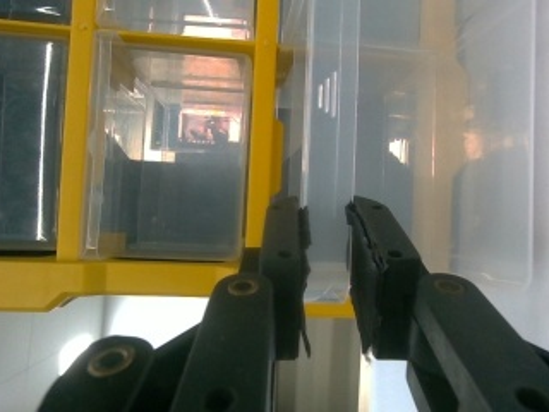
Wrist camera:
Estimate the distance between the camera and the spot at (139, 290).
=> 7.3 in
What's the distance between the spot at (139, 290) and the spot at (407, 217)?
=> 5.5 in
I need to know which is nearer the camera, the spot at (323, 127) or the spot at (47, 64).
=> The spot at (323, 127)
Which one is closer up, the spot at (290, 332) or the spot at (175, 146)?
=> The spot at (290, 332)
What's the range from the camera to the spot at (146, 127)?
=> 7.9 in
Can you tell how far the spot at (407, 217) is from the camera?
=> 7.4 in
